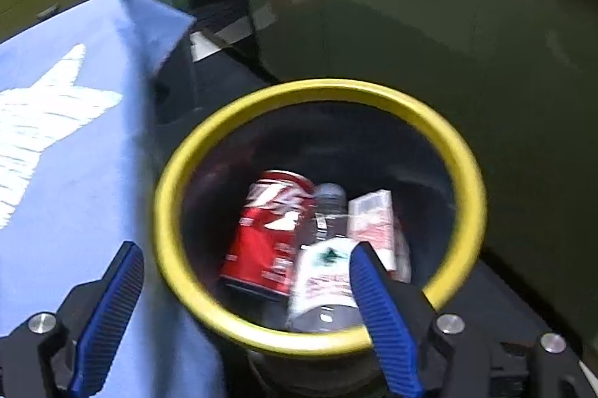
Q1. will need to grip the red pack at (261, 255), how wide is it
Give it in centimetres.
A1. 5.1 cm.

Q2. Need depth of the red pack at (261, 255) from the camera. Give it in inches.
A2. 12.4 in.

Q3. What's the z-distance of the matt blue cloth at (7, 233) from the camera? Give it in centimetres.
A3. 23.1 cm.

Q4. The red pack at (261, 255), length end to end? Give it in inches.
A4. 4.5 in.

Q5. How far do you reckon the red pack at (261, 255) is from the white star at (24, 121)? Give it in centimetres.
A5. 25.7 cm.

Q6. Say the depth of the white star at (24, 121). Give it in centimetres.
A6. 32.5 cm.

